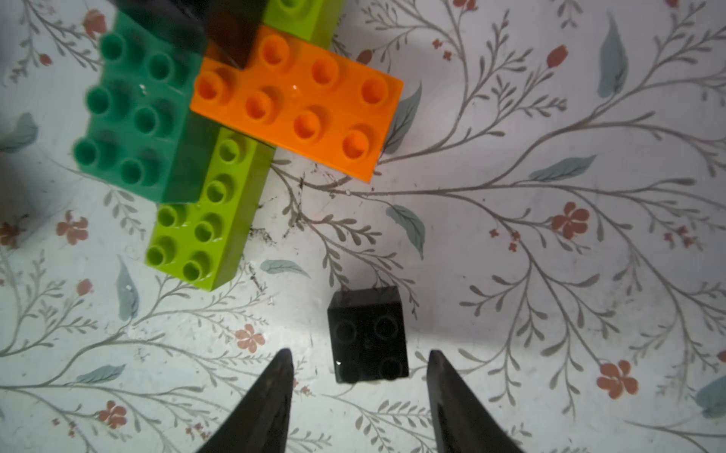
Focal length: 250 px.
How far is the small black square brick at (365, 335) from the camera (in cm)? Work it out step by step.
True size: about 3.0 cm
Edges: (331, 339), (404, 331)
Size in the image = sqrt((404 - 331)^2 + (339 - 331)^2) = 73 px
Depth = focal length * true size / size in the image = 250 * 3.0 / 73 = 10.3 cm
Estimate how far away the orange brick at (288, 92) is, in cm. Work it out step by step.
True size: about 6.2 cm
Edges: (204, 59), (386, 131)
Size in the image = sqrt((386 - 204)^2 + (131 - 59)^2) = 196 px
Depth = focal length * true size / size in the image = 250 * 6.2 / 196 = 7.9 cm
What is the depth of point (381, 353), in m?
0.10
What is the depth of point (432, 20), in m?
0.11
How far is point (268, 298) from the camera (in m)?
0.13
